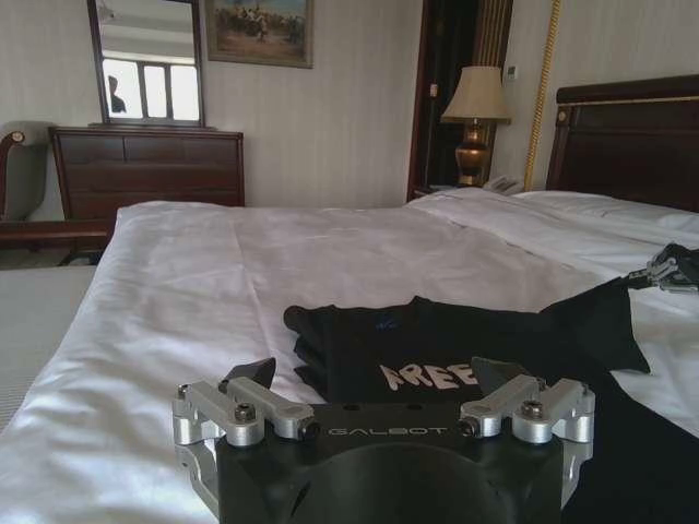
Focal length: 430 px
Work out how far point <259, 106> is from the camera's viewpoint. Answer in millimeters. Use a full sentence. Point <259, 106> lies at roughly 3434 millimeters from the camera.
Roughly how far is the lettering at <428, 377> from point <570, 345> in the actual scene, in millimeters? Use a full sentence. Point <570, 345> lies at a distance from the lettering at <428, 377> of about 234 millimeters.
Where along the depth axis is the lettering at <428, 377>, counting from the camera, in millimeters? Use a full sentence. Measured from the camera, the lettering at <428, 377> is 588 millimeters away.
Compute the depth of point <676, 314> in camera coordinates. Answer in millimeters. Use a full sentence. The camera is separated from point <676, 314> by 858 millimeters.
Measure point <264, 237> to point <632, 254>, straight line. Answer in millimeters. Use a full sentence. The distance separating point <264, 237> and point <632, 254> is roughly 951 millimeters.
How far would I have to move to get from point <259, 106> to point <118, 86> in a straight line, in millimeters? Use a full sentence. distance from point <259, 106> to point <118, 86> is roughly 1001 millimeters
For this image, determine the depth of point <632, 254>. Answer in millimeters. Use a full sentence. The distance from the camera to point <632, 254> is 1053 millimeters.
